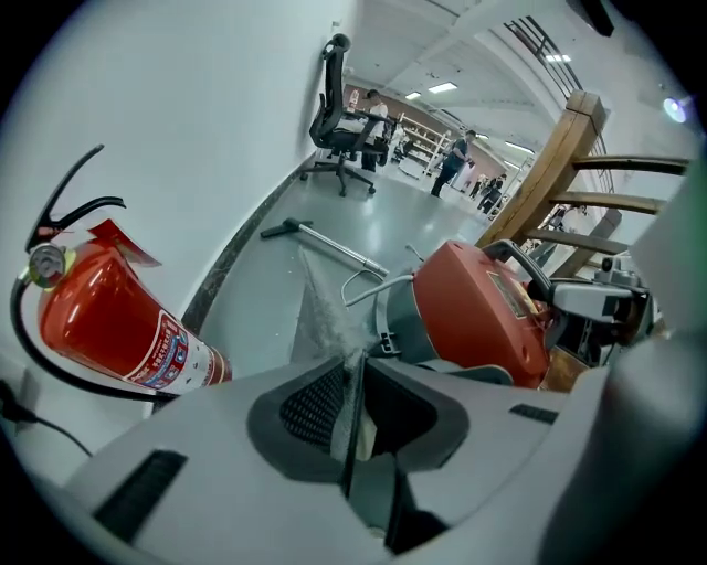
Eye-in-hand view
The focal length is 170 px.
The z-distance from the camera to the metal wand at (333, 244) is 69.7 cm.
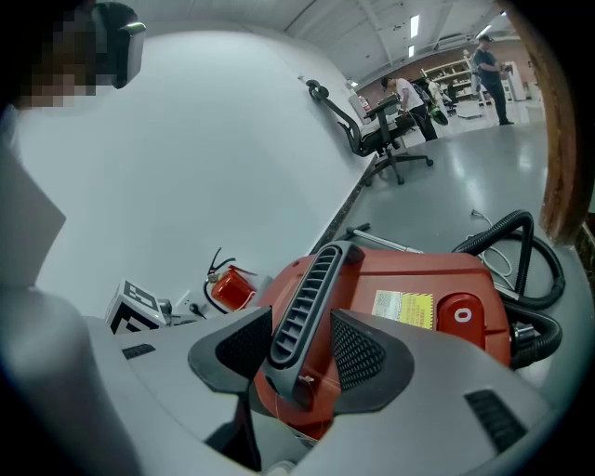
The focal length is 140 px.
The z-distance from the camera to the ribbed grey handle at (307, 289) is 11.1 cm.
